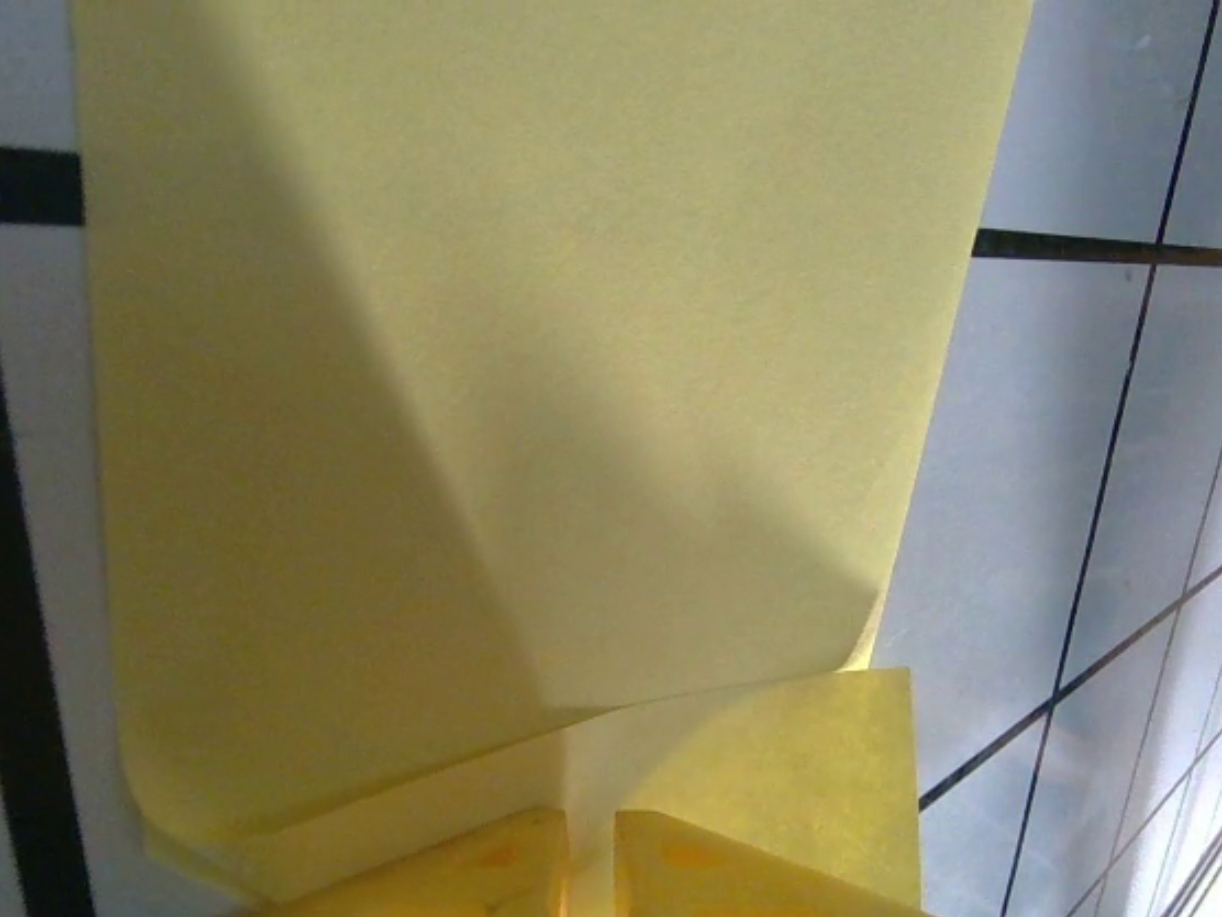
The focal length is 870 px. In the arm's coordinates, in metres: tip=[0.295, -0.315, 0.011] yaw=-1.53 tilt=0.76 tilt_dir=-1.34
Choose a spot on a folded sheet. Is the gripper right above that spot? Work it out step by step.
Folded sheet: pixel (532, 374)
Going straight down, the gripper lands at: (574, 842)
Gap right in the picture ≈ -0.005 m
Gap up in the picture ≈ 0.051 m
Picture right, in the arm's axes = (cos(yaw), sin(yaw)) = (cos(-1.53), sin(-1.53)) = (0.041, -0.999)
Picture up, in the arm's axes = (-sin(yaw), cos(yaw)) = (0.999, 0.041)
Move = gap right * picture right + gap up * picture up = -0.005 * (0.041, -0.999) + 0.051 * (0.999, 0.041) = (0.051, 0.007) m
Goal = tip + move = (0.295, -0.315) + (0.051, 0.007) = (0.346, -0.308) m
Distance to move = sqrt(0.051^2 + 0.007^2) = 0.051 m
Lined up (within 0.02 m)? 0.051 >= 0.02, so no
